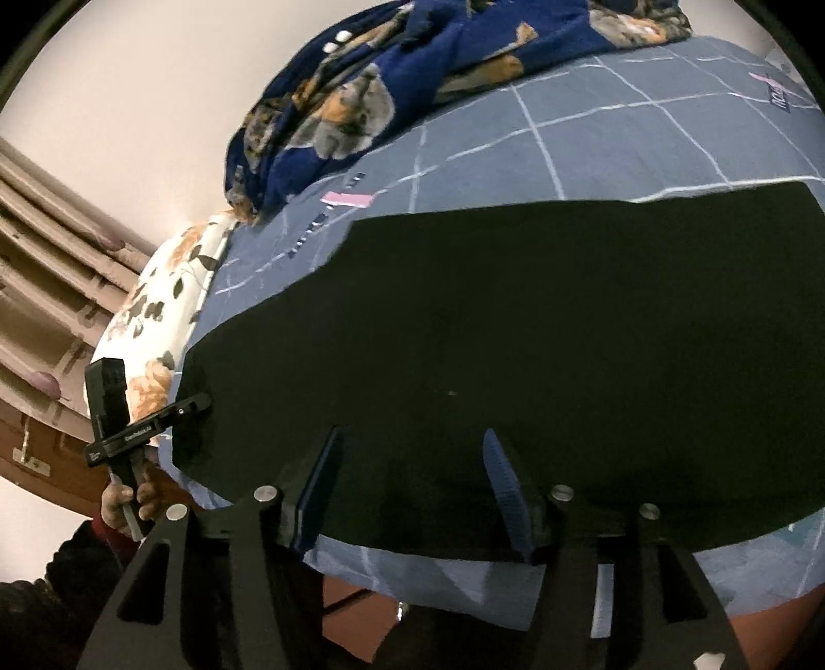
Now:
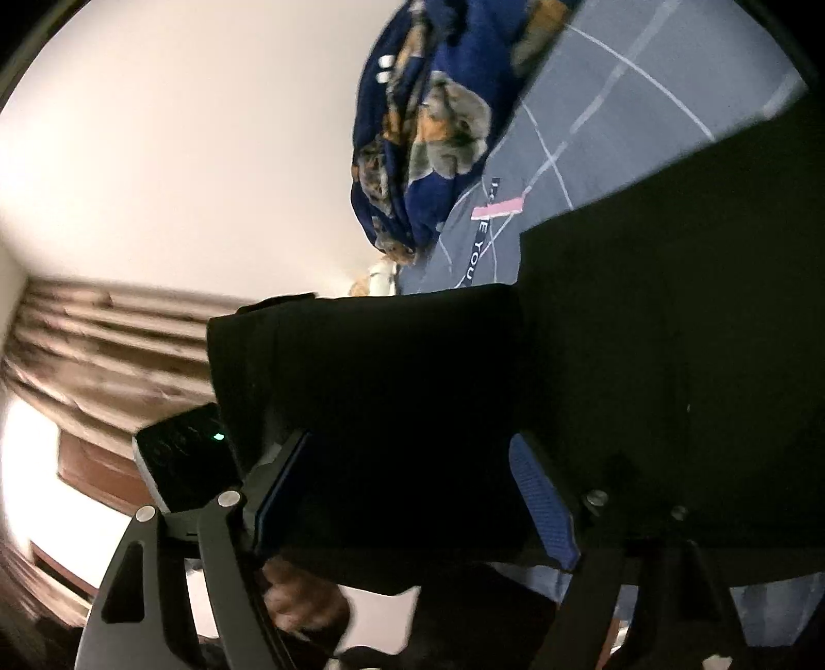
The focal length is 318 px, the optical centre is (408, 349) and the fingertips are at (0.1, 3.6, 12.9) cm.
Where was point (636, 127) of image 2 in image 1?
[503, 174]
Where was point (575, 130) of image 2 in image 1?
[451, 159]
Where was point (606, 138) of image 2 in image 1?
[473, 173]
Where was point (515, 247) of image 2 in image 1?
[344, 231]
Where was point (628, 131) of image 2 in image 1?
[494, 175]
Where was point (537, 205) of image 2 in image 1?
[382, 205]
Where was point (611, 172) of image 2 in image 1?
[459, 198]
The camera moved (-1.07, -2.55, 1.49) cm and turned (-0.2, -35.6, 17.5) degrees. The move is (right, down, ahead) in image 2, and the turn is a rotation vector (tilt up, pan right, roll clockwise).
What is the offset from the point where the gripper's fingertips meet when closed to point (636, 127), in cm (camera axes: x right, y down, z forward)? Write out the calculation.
In image 1: (503, 174)
Lens distortion: too large to triangulate
Estimated depth ~ 12.9 cm
Right of the camera ~ 15.1 cm
Down from the camera ~ -14.8 cm
From the fingertips = (right, down, depth) - fingertips = (15.1, -14.8, 12.9) - (0.1, 3.6, 12.9) = (15.0, -18.4, 0.0) cm
Is that point where the fingertips would close? no
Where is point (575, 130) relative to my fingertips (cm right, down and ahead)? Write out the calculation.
In image 1: (451, 159)
Lens distortion: too large to triangulate
Estimated depth ~ 19.3 cm
Right of the camera ~ 14.1 cm
Down from the camera ~ -18.6 cm
From the fingertips = (right, down, depth) - fingertips = (14.1, -18.6, 19.3) - (0.1, 3.6, 12.9) = (14.0, -22.2, 6.4) cm
Is that point where the fingertips would close? no
